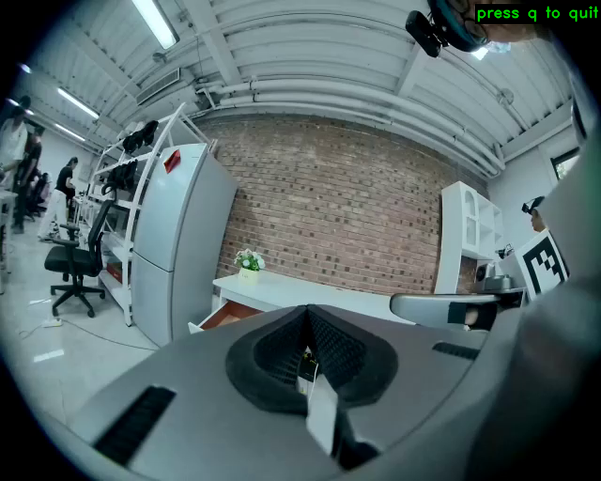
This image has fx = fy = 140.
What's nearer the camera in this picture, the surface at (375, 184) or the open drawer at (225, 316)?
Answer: the open drawer at (225, 316)
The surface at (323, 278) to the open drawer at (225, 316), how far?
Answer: about 0.80 meters
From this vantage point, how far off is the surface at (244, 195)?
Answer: about 1.29 meters
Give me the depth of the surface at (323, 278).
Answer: about 1.20 meters
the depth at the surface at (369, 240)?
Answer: about 1.19 meters
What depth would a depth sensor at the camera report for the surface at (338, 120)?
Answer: about 1.30 meters
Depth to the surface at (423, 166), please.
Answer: about 1.21 meters
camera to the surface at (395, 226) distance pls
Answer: about 1.19 meters
